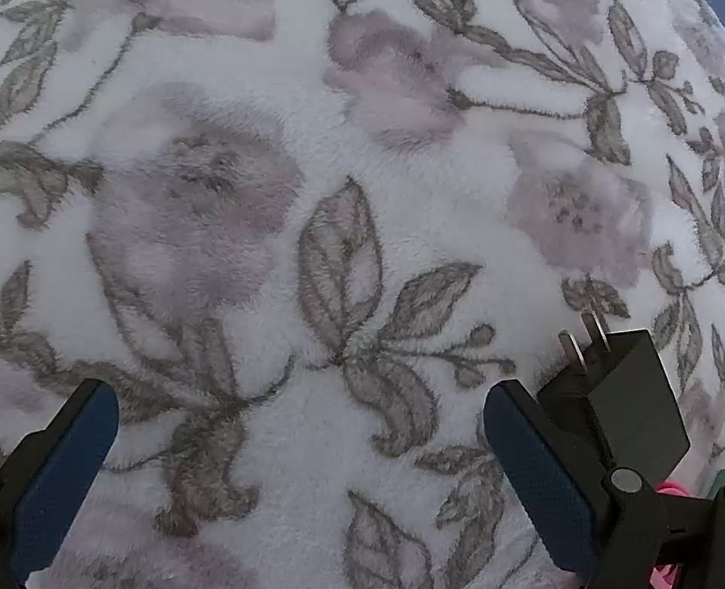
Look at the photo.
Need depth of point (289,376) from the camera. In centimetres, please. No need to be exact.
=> 13 cm.
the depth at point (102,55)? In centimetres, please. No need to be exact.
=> 12 cm.
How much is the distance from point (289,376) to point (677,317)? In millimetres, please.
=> 165 mm.
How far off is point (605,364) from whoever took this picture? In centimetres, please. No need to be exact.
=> 13 cm.
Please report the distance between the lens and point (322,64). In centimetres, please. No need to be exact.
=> 14 cm.
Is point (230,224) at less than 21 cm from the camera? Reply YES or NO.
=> YES.
